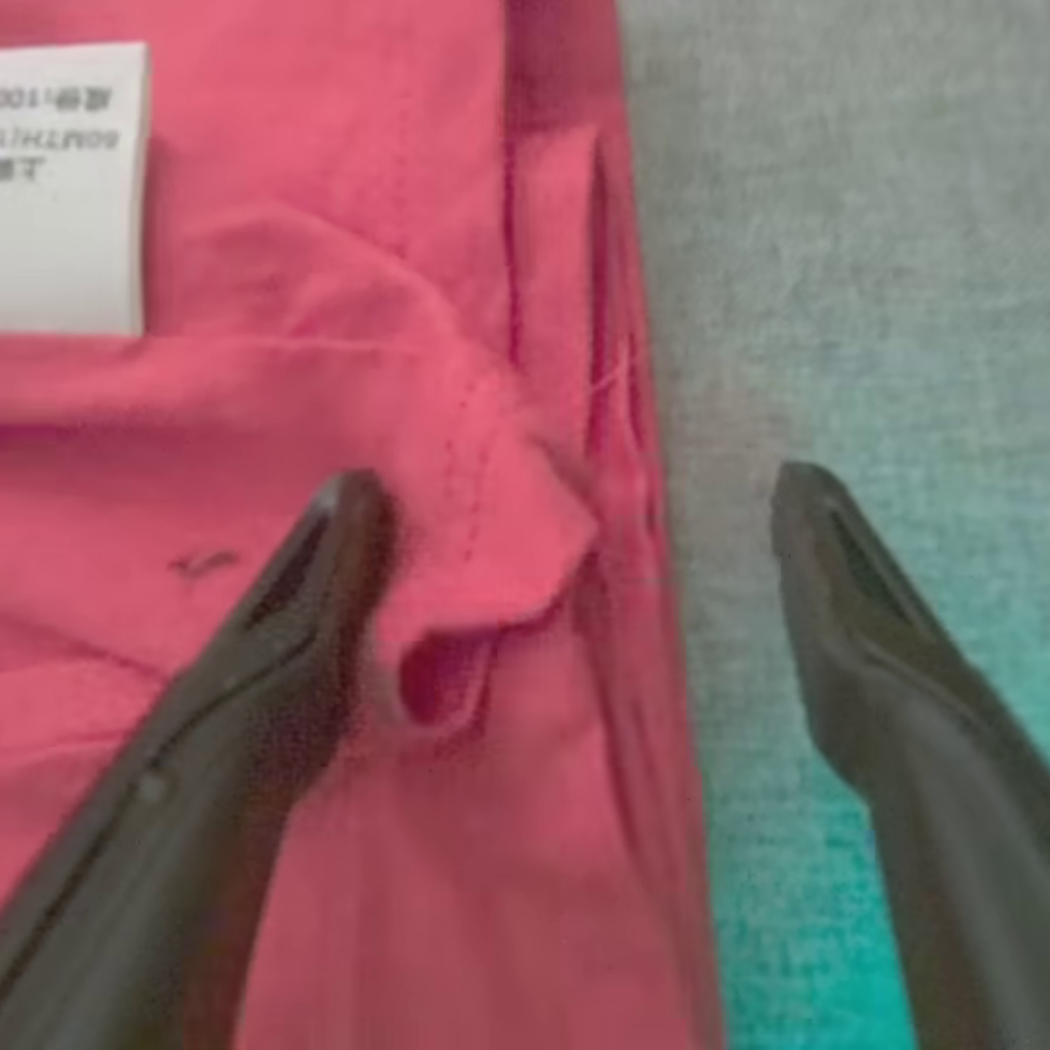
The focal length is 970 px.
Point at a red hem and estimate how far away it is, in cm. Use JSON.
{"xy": [561, 557], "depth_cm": 8.8}
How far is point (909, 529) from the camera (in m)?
0.101
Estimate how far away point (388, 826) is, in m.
0.090
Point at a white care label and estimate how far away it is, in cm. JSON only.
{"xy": [14, 191], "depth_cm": 10.0}
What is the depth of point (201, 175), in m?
0.106
